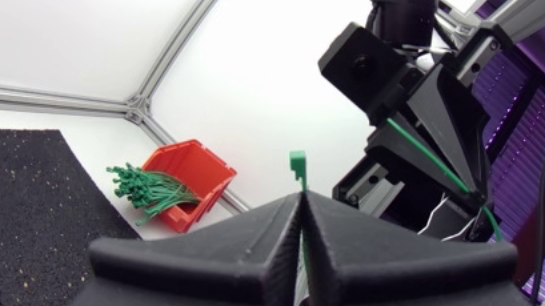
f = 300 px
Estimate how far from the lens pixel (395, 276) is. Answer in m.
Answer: Its depth is about 0.038m.
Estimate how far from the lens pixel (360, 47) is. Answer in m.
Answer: Its depth is about 0.179m.
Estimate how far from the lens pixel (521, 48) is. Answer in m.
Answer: Its depth is about 1.737m.
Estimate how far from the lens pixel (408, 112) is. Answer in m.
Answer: Its depth is about 0.171m.
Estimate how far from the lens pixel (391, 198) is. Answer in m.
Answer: Its depth is about 0.716m.
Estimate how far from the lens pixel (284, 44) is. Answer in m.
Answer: Its depth is about 0.795m.
